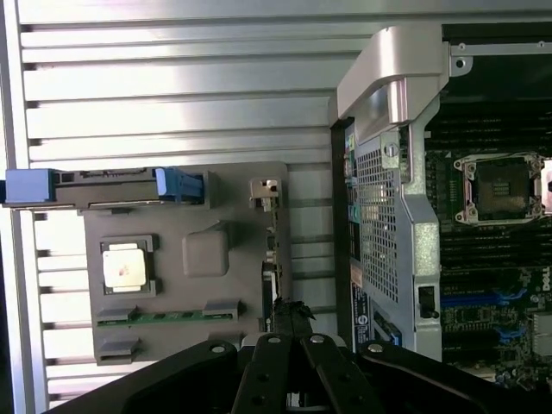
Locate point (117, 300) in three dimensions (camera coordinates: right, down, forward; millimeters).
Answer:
(-167, 95, 357)

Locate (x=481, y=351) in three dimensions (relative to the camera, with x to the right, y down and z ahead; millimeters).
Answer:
(223, 152, 363)

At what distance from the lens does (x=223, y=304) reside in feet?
1.168

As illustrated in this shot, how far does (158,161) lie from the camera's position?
366 mm

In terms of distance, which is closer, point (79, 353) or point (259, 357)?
point (259, 357)

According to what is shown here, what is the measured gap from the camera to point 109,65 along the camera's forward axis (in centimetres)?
36.2

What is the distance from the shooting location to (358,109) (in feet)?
0.974

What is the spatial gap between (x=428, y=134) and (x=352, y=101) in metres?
0.112

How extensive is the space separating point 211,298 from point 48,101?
0.277 metres

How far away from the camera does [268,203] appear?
28.5 cm

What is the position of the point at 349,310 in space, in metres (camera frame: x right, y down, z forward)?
(0.080, 0.107, 0.363)

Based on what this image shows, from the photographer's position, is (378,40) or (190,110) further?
(190,110)

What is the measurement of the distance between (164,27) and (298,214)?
0.815 feet

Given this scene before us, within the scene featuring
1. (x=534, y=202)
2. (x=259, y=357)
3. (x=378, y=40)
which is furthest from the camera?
(x=534, y=202)

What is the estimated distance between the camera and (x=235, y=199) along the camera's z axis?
0.364 m

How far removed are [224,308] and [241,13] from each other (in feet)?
1.026

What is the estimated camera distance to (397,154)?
218 mm

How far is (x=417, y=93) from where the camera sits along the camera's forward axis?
204 millimetres

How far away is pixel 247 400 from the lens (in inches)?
2.91

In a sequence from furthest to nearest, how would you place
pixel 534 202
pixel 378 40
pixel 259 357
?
pixel 534 202 → pixel 378 40 → pixel 259 357

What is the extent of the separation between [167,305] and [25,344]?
16.5 cm

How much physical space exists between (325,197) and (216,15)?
22.8cm

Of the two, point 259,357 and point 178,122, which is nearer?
point 259,357
